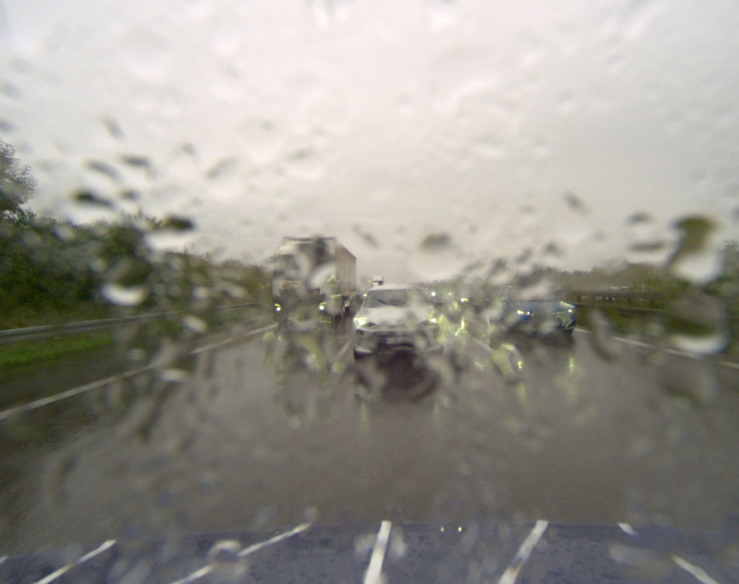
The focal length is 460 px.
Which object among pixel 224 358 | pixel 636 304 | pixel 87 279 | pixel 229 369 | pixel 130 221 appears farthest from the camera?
pixel 130 221

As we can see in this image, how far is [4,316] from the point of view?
15.7 m

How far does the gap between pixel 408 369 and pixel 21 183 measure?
16.5m

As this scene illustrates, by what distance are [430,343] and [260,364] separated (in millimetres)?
3847

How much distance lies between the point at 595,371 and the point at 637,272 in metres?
67.5

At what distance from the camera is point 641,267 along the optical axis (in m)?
68.2

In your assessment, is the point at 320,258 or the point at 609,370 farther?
the point at 320,258

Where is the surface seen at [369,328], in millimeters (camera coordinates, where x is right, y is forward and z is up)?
(18, 8947, -707)

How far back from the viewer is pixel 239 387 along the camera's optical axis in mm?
8121

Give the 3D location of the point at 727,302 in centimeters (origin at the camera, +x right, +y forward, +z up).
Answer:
(784, 977, -24)

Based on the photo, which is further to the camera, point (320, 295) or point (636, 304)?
point (320, 295)

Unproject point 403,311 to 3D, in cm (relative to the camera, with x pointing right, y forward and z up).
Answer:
(83, 1106, -47)

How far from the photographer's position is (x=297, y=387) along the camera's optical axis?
26.0ft

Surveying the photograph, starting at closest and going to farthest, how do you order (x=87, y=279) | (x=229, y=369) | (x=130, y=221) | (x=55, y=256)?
(x=229, y=369) < (x=55, y=256) < (x=87, y=279) < (x=130, y=221)

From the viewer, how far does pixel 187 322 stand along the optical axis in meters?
21.7

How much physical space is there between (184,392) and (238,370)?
1.88m

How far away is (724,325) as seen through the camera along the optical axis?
31.6 ft

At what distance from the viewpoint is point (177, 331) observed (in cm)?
1903

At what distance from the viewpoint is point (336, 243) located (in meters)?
22.6

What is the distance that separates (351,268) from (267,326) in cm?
1010

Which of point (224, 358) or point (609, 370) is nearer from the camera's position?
point (609, 370)

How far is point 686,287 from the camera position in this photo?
37.5 ft

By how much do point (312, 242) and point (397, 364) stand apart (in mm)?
13979
